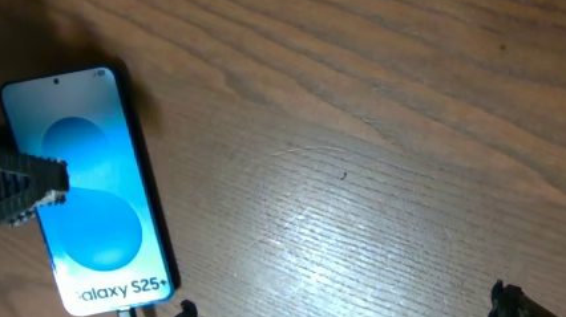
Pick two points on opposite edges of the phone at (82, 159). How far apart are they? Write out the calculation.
Actual size ≈ 15.5 cm
Opposite edges: (57, 75), (128, 307)
Apparent size = √((128 − 57)² + (307 − 75)²) = 243 px
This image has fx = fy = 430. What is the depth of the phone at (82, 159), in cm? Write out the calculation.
Depth = focal length × actual size / apparent size = 430 × 15.5 / 243 = 27.4 cm
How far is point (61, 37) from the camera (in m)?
0.272
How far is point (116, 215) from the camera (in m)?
0.273
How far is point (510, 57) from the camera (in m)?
0.204
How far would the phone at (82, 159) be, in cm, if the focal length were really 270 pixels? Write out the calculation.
Depth = focal length × actual size / apparent size = 270 × 15.5 / 243 = 17.2 cm
